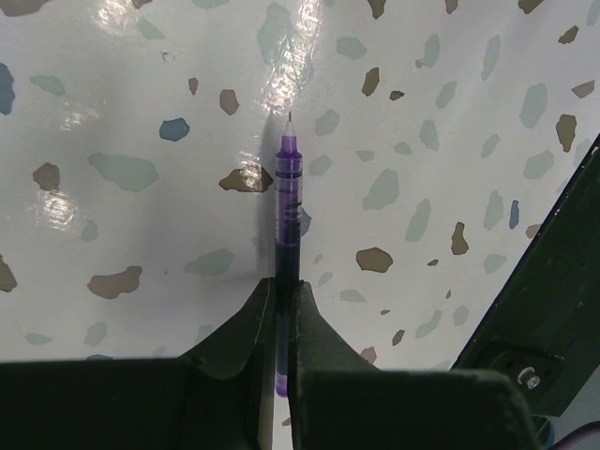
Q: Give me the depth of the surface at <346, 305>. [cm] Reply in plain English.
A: The range from the camera to the surface at <346, 305> is 17.6 cm.
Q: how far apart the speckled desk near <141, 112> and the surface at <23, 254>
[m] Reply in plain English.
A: The straight-line distance between the speckled desk near <141, 112> and the surface at <23, 254> is 0.063 m.
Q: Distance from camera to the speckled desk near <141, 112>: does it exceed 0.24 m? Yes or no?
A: No.
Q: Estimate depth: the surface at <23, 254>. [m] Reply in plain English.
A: The depth of the surface at <23, 254> is 0.123 m.
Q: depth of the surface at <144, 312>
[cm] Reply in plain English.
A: The surface at <144, 312> is at a depth of 14.5 cm.
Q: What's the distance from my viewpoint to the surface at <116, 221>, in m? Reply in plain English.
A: Along the camera's viewing axis, the surface at <116, 221> is 0.129 m out.
